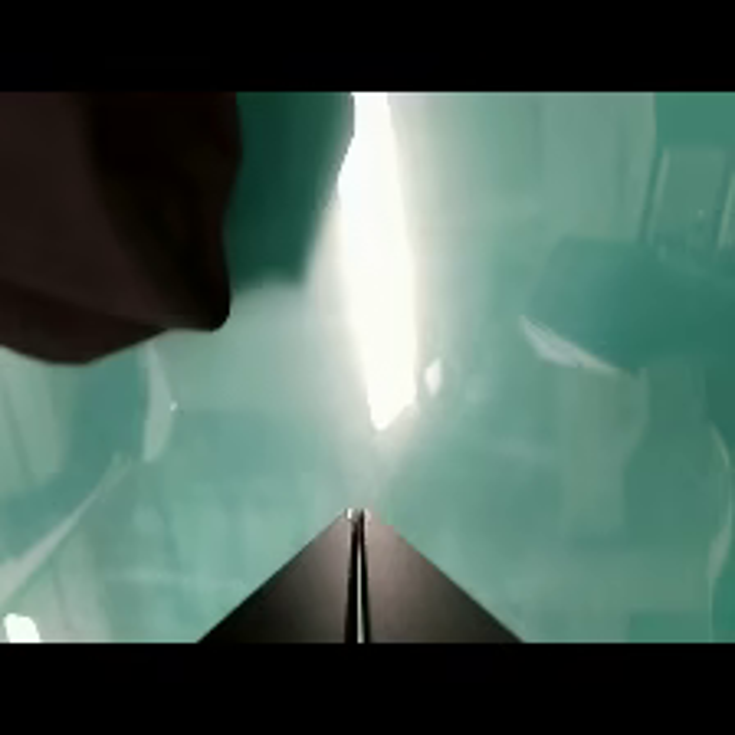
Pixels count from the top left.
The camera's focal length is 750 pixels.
Operator: I need to know which of point (188, 467) and point (408, 149) is farther from the camera.
Robot: point (188, 467)
Operator: Distance from camera to point (319, 457): does it exceed 200 mm? Yes or no?
Robot: Yes.
Operator: how far away is point (188, 467) from point (273, 303)
In mm, please. Roughly is fine. Just the number.
Robot: 82
Operator: Which one is more in the foreground, point (273, 303) or point (44, 395)?
Robot: point (273, 303)
Operator: How far is point (405, 346) to point (319, 457), in mm? Roughly is fine. Just the number.
Robot: 56
Operator: Could you estimate how far point (651, 608) is from the camera, in mm? Roughly is fine. Just the number.
Robot: 254
Operator: I'd like the distance from the camera to point (405, 346). In mm, please. Roughly is fine. Just the number.
Robot: 250
